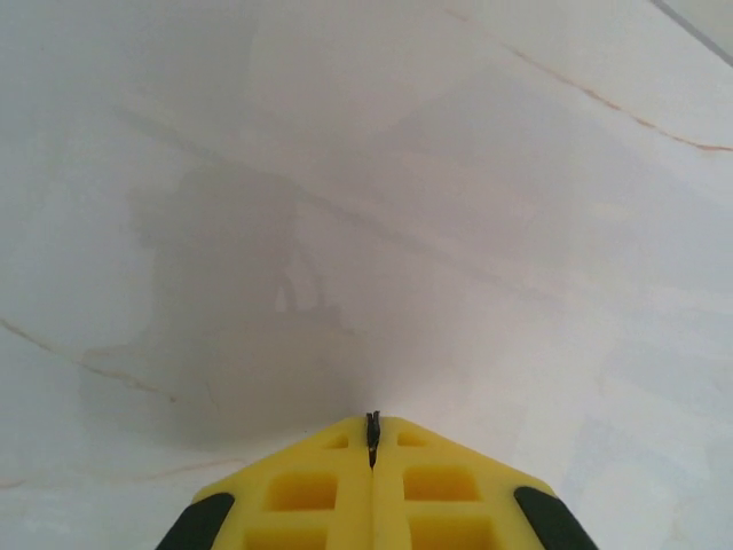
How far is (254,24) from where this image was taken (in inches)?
3.44

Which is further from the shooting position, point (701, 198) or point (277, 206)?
point (701, 198)

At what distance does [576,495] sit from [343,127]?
0.382ft

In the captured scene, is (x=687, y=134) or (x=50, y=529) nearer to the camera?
(x=50, y=529)

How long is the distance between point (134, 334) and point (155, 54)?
0.053m

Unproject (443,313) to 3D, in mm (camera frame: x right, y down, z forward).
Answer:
(18, 9, 106)

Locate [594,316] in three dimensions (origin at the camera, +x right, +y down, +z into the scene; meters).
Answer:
(0.061, 0.011, 0.120)

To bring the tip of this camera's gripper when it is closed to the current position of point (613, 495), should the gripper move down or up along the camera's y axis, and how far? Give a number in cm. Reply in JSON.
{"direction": "down", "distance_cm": 2.9}

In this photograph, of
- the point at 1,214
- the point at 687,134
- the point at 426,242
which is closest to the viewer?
the point at 1,214

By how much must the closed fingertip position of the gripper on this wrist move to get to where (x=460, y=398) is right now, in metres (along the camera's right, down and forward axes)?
(0.021, -0.005, 0.017)

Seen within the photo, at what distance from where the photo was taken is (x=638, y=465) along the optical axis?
131 millimetres

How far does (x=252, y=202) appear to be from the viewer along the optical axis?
9.1 cm

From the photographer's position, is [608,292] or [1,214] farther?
[608,292]

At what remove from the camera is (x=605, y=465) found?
12.7 centimetres

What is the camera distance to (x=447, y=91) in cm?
10.1

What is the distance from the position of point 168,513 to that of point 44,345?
0.138ft

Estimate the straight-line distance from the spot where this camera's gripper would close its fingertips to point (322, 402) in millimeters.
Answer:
14

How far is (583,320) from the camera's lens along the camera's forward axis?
0.391 ft

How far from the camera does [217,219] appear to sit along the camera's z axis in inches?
3.50

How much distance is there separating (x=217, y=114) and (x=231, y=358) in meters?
0.049

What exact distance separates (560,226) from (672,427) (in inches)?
2.95

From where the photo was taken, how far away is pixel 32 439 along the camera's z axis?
83mm

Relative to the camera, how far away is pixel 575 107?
11.1 centimetres

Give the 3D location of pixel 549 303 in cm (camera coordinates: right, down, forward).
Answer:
(4.7, 0.7, 11.5)

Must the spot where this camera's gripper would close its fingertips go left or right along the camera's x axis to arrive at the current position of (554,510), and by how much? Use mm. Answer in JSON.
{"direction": "right", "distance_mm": 23}

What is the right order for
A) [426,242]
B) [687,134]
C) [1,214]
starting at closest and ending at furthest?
1. [1,214]
2. [426,242]
3. [687,134]
